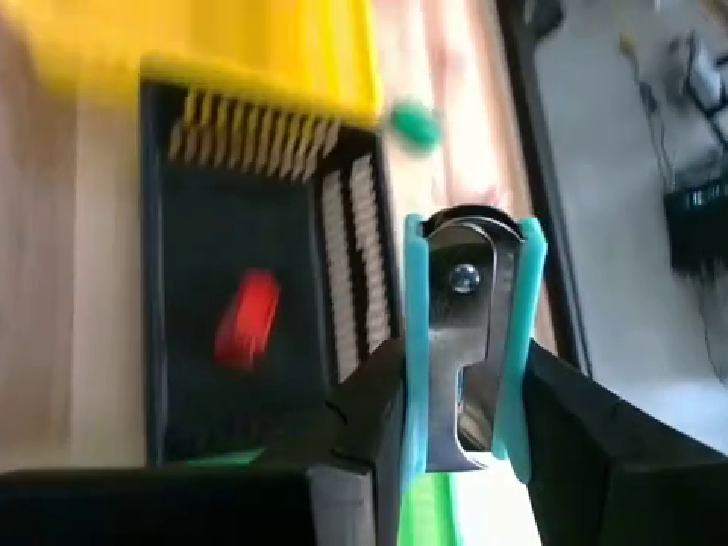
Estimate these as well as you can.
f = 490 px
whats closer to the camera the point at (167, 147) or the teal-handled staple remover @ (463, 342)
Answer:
teal-handled staple remover @ (463, 342)
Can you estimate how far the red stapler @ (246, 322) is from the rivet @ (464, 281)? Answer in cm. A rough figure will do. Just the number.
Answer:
15
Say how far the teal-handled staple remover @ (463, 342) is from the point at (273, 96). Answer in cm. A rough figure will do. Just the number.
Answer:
17
